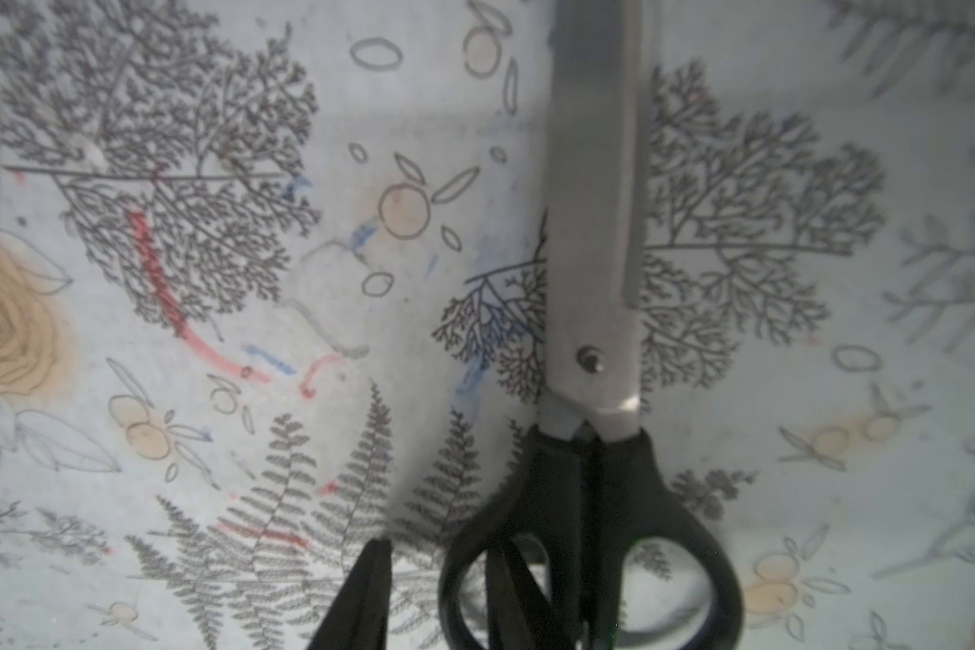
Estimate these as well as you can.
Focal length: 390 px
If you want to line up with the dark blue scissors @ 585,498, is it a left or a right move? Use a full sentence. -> With respect to the fingers, the dark blue scissors @ 585,498 are located on the right.
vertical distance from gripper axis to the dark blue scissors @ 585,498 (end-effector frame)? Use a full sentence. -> The end-effector-frame vertical offset from the gripper line to the dark blue scissors @ 585,498 comes out to 26 millimetres up.
